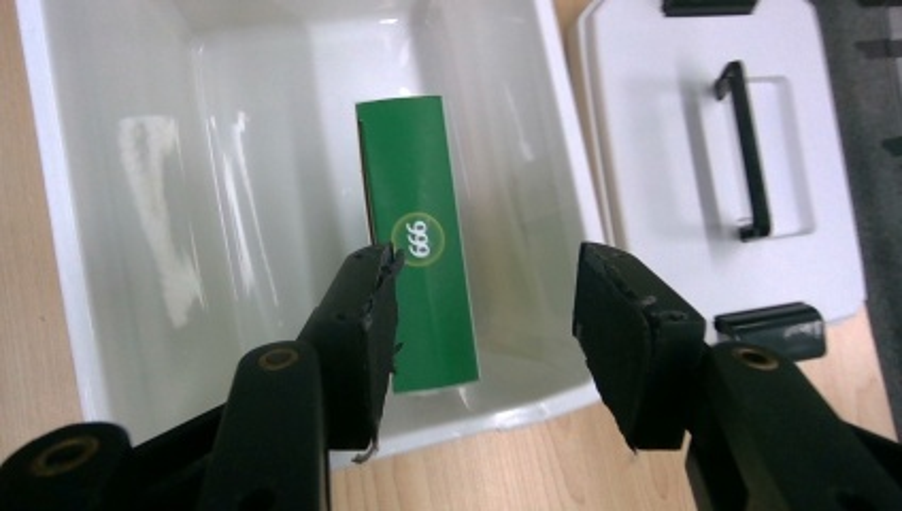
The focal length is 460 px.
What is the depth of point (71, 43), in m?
0.16
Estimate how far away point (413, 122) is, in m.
0.15
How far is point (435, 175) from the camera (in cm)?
14.5
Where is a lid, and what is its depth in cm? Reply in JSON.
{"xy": [683, 190], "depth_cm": 29.0}
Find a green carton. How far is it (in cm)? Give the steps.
Position in the image: (409, 179)
Endpoints: (397, 100), (437, 387)
Size in pixels = √((437 - 397)² + (387 - 100)²) = 290 px
Actual size ≈ 9.0 cm
Distance = focal length × actual size / size in pixels = 460 × 9.0 / 290 = 14.3 cm
